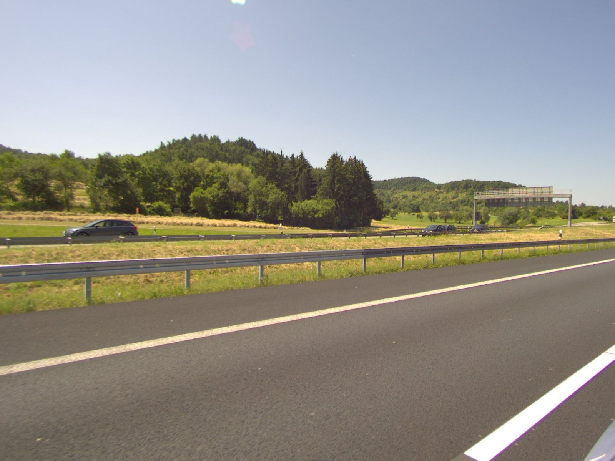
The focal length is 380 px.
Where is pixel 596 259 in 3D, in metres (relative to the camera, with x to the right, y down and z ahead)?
(13.43, 1.31, 17.12)

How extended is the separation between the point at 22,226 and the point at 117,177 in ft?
97.4

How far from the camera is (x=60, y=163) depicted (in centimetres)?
5821

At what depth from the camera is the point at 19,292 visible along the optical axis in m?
8.87

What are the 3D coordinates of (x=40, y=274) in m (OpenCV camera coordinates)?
(-4.91, 0.78, 7.30)

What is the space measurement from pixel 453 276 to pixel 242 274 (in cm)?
651

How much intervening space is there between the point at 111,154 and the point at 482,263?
66.7m

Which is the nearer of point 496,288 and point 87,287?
point 87,287

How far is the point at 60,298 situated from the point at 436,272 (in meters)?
10.3

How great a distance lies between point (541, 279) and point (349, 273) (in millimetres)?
5505

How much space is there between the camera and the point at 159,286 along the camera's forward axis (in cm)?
923

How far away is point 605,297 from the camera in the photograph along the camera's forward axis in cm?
781

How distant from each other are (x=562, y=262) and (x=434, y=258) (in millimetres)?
5177

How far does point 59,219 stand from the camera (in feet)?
152

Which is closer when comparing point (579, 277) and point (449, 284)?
point (449, 284)

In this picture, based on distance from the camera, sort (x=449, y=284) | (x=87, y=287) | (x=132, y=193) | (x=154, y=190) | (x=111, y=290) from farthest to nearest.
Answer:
1. (x=154, y=190)
2. (x=132, y=193)
3. (x=449, y=284)
4. (x=111, y=290)
5. (x=87, y=287)

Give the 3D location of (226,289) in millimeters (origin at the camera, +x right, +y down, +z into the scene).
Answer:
(-1935, 1365, 9308)

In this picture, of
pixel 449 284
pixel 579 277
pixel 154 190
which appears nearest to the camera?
pixel 449 284

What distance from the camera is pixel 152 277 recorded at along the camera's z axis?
37.3 feet

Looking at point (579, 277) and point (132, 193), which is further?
point (132, 193)

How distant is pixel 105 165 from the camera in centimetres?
6653

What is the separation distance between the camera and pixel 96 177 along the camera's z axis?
6336 centimetres

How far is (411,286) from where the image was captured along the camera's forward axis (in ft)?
30.9
